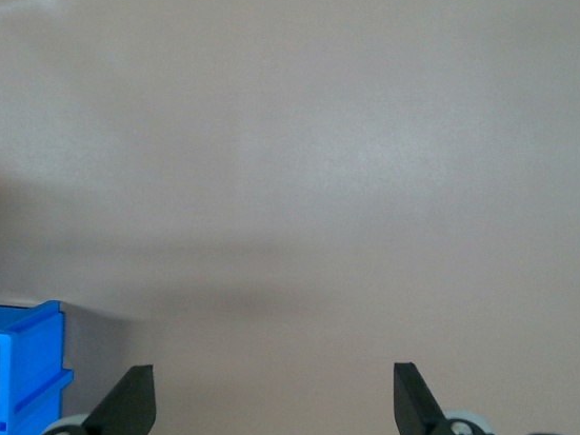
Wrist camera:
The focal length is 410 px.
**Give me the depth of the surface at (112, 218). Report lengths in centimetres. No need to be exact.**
67 cm.

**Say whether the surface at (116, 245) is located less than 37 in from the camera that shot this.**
Yes.

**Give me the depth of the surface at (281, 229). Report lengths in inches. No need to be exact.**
26 in.

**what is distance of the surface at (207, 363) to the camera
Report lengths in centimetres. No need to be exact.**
68 cm.

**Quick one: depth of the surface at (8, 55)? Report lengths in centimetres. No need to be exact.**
66 cm.

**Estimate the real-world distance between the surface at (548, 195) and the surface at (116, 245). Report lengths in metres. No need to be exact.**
0.70 m.

